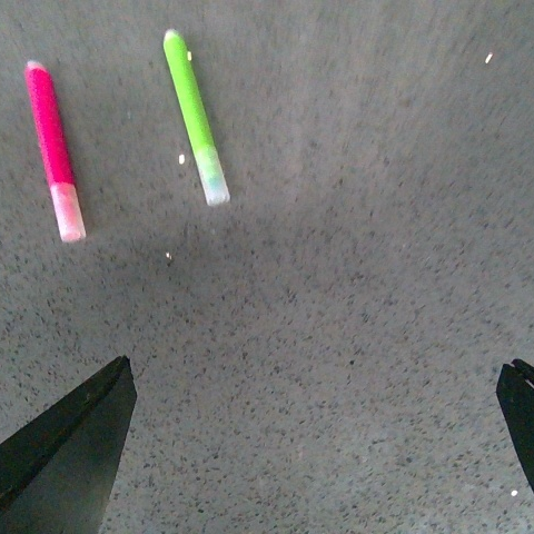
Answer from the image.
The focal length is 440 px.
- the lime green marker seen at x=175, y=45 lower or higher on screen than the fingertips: Higher.
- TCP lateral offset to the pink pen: 158 millimeters to the left.
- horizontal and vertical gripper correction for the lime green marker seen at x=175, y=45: 79 millimeters to the left / 53 millimeters up.
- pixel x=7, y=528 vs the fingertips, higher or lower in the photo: Lower.
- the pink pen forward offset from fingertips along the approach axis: 226 millimeters.
